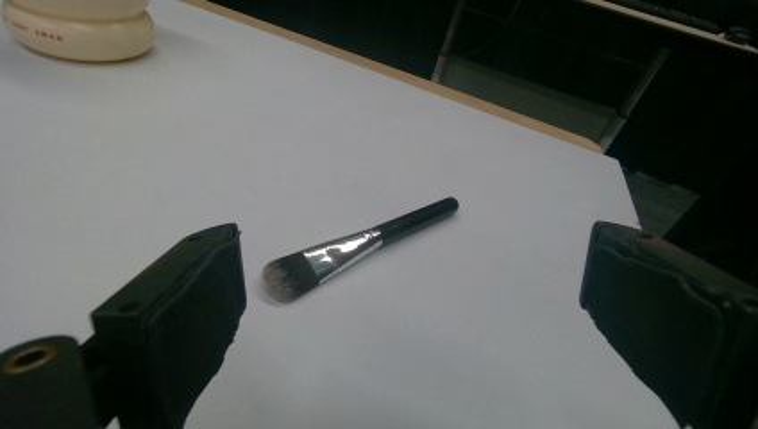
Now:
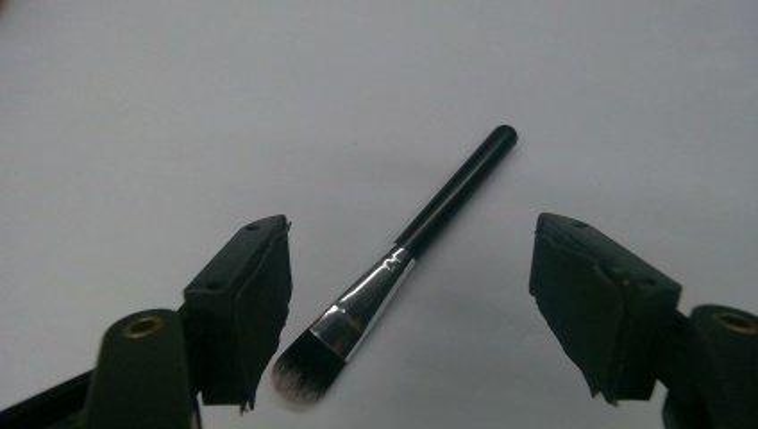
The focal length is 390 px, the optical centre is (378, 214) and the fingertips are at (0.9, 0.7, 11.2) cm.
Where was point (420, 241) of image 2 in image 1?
[389, 232]
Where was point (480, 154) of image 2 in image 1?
[433, 206]
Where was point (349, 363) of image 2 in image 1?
[322, 285]
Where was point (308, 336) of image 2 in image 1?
[298, 254]
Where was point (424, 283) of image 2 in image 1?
[382, 265]
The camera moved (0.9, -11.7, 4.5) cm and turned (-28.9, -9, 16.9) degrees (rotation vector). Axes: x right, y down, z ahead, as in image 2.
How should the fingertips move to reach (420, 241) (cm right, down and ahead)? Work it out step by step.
Same point in image 1: (389, 232)
Lens distortion: small
Without the rotation = (389, 232) rotated by (28.9, 9, -16.9) degrees = (430, 8)
Disparity in y = 8 - 241 = -233 px
Pixels from centre = 8 - 214 = -206 px
Depth = (focal length · move down - pixels from centre · move ahead) / disparity = (390 · (-11.7) - (-206) · 4.5) / (-233) = (-4563 - (-927)) / (-233) = -3636 / (-233) = 15.6 cm
Right of the camera = (x - centre x) · depth / focal length = (420 - 378) · 15.6 / 390 = 1.7 cm
Down from the camera = (y - centre y) · depth / focal length = (241 - 214) · 15.6 / 390 = 1.1 cm
From the fingertips = (right, down, depth) - fingertips = (1.7, 1.1, 15.6) - (0.9, 0.7, 11.2) = (0.8, 0.4, 4.4) cm
Would closing now pinch that exact spot? no
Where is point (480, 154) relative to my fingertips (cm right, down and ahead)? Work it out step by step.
Same point in image 1: (433, 206)
Lens distortion: small
Without the rotation = (433, 206) rotated by (28.9, 9, -16.9) degrees = (474, -45)
Disparity in y = -45 - 154 = -199 px
Pixels from centre = -45 - 214 = -259 px
Depth = (focal length · move down - pixels from centre · move ahead) / disparity = (390 · (-11.7) - (-259) · 4.5) / (-199) = (-4563 - (-1165.5)) / (-199) = -3397.5 / (-199) = 17.1 cm
Right of the camera = (x - centre x) · depth / focal length = (480 - 378) · 17.1 / 390 = 4.5 cm
Down from the camera = (y - centre y) · depth / focal length = (154 - 214) · 17.1 / 390 = -2.6 cm
From the fingertips = (right, down, depth) - fingertips = (4.5, -2.6, 17.1) - (0.9, 0.7, 11.2) = (3.6, -3.3, 5.9) cm
Would closing now pinch that exact spot? no
